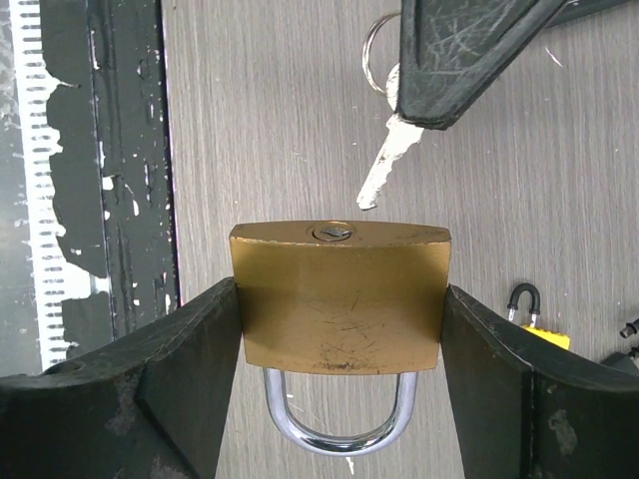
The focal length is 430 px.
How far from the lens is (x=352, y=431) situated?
425mm

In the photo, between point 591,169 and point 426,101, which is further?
point 591,169

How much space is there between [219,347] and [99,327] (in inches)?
13.93

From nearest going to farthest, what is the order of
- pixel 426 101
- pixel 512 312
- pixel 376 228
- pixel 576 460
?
1. pixel 576 460
2. pixel 426 101
3. pixel 376 228
4. pixel 512 312

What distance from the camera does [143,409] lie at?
7.6 centimetres

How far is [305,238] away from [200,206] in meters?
0.310

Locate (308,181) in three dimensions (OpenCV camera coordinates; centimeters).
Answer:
(-1.0, -5.6, 41.5)

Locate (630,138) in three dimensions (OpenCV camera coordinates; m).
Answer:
(0.314, -0.102, 0.410)

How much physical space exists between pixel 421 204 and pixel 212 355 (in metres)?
0.335

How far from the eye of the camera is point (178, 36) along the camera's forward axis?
16.17 inches

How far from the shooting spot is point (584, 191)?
0.413 meters

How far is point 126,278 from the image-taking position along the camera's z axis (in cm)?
41.9

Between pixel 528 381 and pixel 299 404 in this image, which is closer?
pixel 528 381

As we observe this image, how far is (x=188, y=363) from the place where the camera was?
0.315 ft

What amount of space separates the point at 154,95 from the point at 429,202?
27.9cm

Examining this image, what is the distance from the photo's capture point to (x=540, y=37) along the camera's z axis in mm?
407

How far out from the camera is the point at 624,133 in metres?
0.410
